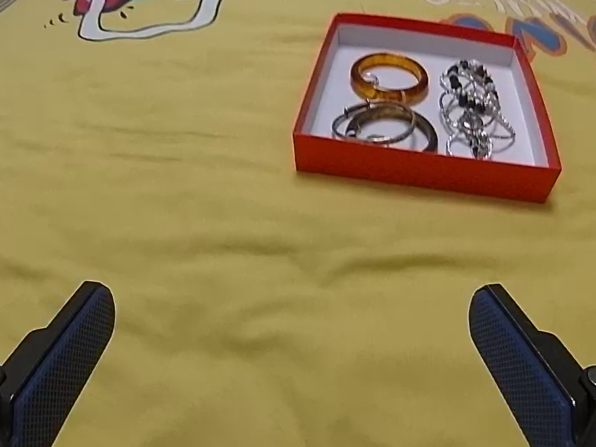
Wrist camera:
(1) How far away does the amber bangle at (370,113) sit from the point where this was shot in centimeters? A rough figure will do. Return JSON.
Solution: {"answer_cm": 36}
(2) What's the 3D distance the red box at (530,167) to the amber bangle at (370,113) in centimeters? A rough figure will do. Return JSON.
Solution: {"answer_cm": 15}
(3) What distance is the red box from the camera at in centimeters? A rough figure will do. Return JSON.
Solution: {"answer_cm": 26}
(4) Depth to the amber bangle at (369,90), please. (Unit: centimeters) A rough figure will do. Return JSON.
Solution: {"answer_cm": 38}
